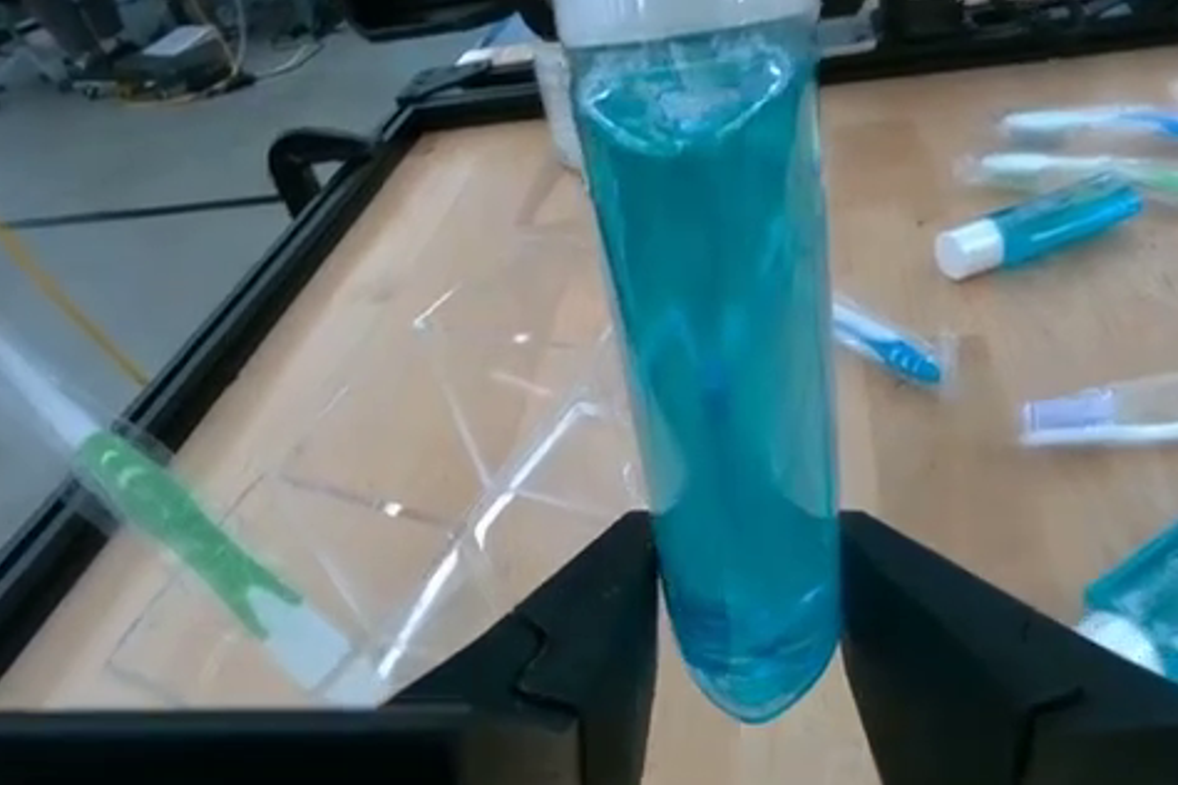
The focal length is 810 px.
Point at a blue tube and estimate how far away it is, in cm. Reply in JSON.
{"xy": [692, 103], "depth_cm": 7.0}
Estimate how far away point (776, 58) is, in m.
0.07
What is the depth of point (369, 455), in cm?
33.0
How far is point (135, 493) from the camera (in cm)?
18.3
